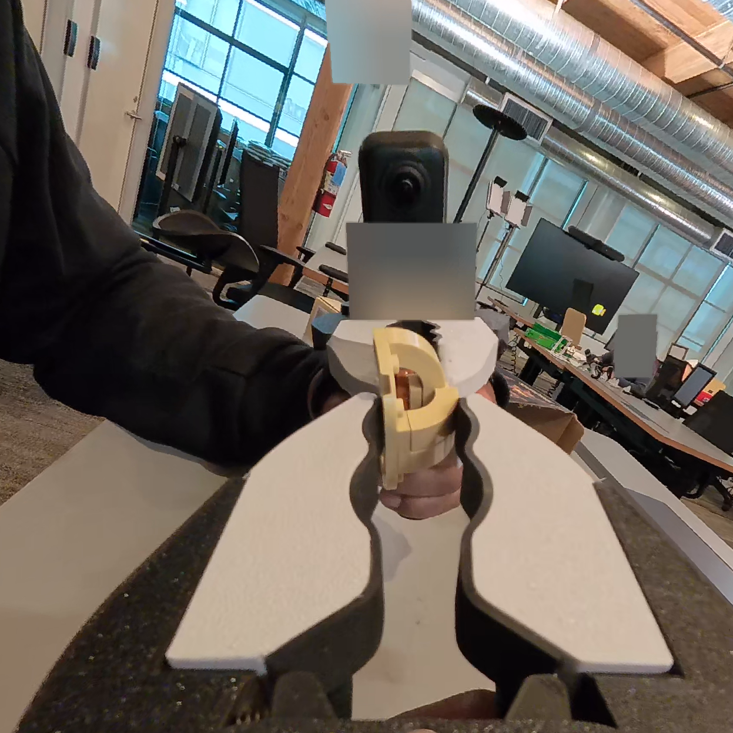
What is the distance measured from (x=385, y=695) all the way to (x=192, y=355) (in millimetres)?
248

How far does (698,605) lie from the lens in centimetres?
6.1

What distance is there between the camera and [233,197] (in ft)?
15.913

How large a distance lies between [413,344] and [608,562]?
0.241 feet

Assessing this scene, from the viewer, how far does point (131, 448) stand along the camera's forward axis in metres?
0.329

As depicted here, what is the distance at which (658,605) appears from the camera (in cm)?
6.1

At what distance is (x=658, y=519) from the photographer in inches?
23.04

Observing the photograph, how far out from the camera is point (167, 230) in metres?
0.593

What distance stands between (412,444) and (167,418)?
26.3cm

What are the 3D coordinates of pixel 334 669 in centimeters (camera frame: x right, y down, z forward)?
(-0.5, 4.6, 6.6)

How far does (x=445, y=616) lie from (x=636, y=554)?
24.0cm

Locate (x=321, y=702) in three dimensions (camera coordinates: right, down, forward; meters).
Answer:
(-0.005, 0.041, 0.053)

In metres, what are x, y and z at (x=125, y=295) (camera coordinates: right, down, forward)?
(-0.163, -0.044, 0.361)

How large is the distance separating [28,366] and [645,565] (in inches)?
91.15

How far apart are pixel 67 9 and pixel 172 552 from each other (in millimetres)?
3500

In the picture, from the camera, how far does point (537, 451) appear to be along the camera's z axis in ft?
0.320

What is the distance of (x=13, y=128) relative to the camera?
11.21 inches

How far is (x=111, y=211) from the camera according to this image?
1.261 feet
